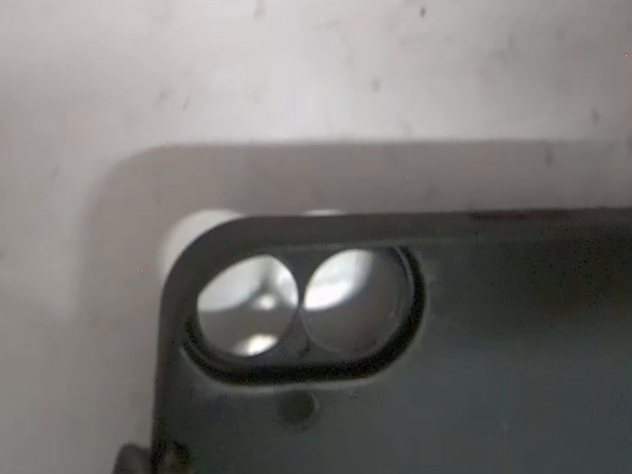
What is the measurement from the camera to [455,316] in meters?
0.12

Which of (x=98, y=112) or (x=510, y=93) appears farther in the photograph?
(x=510, y=93)

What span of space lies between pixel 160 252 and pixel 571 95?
7.6 cm

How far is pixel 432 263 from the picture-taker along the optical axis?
0.366 feet

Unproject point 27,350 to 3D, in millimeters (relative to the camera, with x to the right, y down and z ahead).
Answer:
(-48, 18, 98)

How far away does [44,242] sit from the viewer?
0.09m

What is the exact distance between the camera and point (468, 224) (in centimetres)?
11.5

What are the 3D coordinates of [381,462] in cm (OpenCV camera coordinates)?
(0.9, 3.5, 12.0)

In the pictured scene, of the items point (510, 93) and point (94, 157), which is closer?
point (94, 157)

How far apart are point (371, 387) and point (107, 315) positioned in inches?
1.82

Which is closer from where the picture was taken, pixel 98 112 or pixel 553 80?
pixel 98 112

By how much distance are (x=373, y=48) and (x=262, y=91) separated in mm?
20

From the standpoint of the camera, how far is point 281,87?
0.10 meters

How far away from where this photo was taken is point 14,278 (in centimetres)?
9.3

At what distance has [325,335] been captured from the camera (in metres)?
0.11

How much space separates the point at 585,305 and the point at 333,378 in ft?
0.15

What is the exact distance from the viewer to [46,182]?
91mm

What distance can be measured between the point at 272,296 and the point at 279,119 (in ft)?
0.09

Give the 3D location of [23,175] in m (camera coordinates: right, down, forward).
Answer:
(-0.046, -0.009, 0.089)

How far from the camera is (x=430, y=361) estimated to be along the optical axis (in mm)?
117
